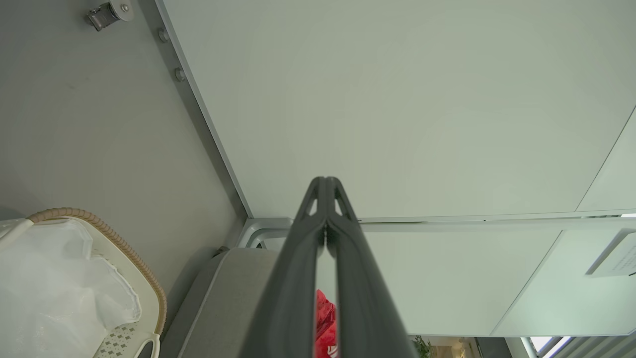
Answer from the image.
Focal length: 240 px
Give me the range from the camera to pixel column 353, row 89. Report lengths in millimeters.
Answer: Its depth is about 619 mm.
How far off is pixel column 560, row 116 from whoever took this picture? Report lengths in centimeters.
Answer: 58.2 cm from the camera.
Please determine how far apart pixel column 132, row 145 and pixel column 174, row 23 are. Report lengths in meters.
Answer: Approximately 0.309 m.
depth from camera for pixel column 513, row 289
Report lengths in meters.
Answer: 1.015 m from the camera.
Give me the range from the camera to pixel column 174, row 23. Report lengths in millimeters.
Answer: 563 mm.
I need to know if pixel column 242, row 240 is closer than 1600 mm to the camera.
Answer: yep
